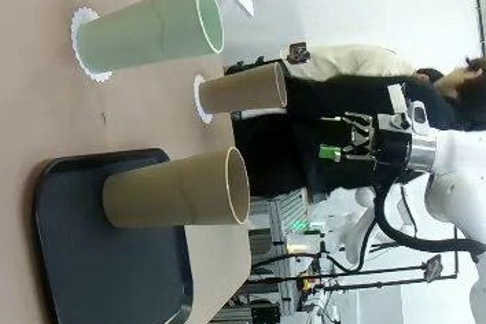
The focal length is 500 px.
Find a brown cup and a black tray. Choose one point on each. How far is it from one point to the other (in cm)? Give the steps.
Brown cup: pixel (202, 190), depth ≈ 51.8 cm
Black tray: pixel (117, 282), depth ≈ 59.4 cm
Gap in the image plane ≈ 14.4 cm
Depth gap = 59.4 − 51.8 = 7.6 cm
Total distance = √(gap in the image plane² + depth gap²) = √(14.4² + 7.6²) = 16.3 cm
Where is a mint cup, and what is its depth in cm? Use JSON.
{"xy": [179, 24], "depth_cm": 49.7}
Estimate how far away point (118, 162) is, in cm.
61.3
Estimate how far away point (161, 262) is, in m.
0.711
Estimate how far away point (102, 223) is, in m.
0.575
